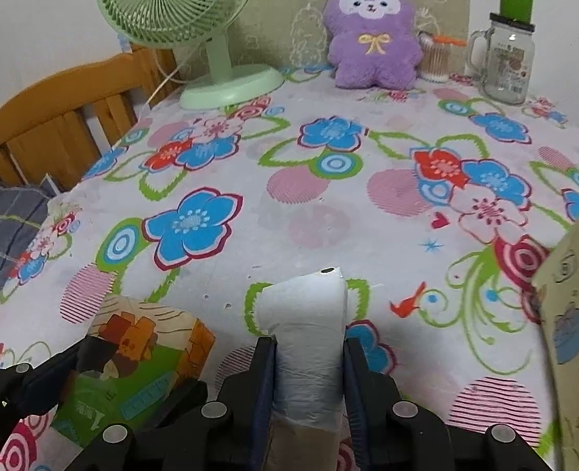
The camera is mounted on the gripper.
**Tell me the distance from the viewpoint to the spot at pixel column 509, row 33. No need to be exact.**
32 cm

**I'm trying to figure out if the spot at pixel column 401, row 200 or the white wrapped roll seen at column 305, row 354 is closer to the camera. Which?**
the white wrapped roll seen at column 305, row 354

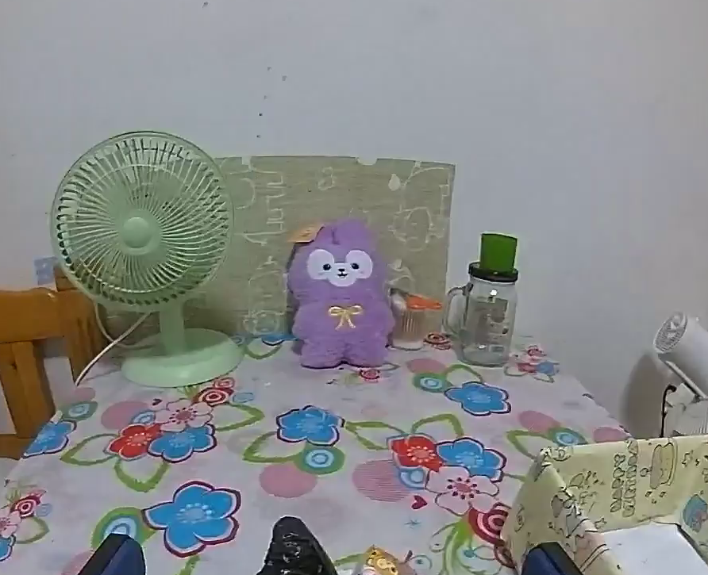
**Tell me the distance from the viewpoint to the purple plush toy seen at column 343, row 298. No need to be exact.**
66 cm

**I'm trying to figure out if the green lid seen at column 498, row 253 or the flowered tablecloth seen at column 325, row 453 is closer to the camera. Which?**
the flowered tablecloth

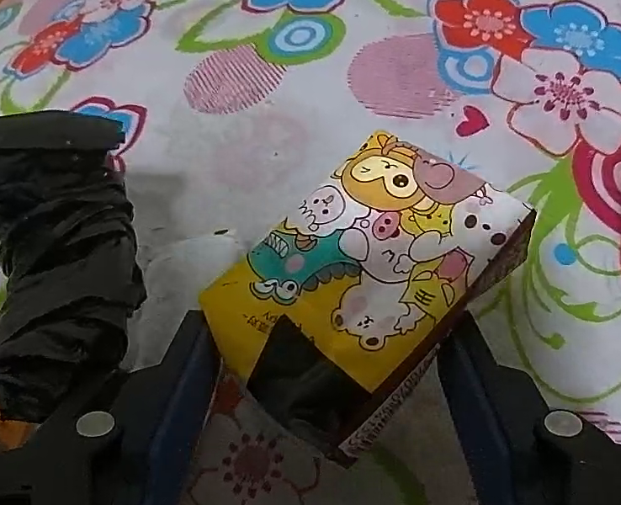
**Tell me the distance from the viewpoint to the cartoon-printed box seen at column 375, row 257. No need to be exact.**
11 cm

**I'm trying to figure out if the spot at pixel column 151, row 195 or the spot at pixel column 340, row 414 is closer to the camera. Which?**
the spot at pixel column 340, row 414

